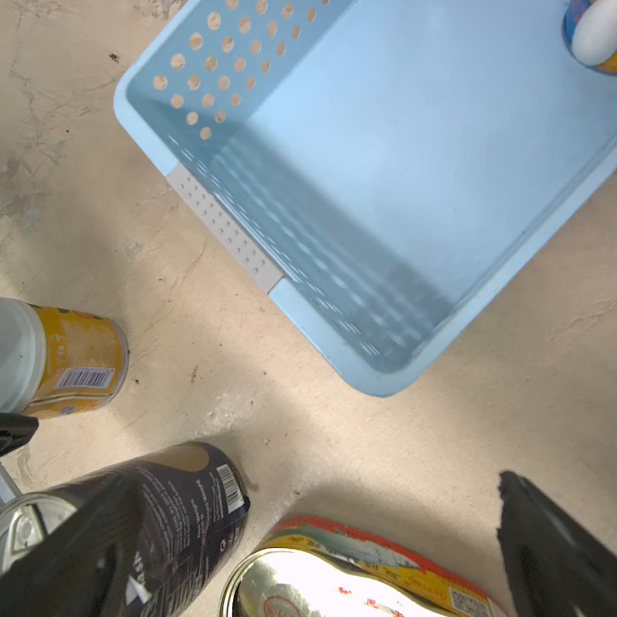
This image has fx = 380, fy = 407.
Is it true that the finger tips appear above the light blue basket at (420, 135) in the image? No
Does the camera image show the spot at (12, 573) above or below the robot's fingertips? Below
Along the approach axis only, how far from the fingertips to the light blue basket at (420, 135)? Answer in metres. 0.204 metres
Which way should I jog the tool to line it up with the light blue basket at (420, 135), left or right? Right
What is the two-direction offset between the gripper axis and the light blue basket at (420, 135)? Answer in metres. Right: 0.065 metres; up: 0.061 metres
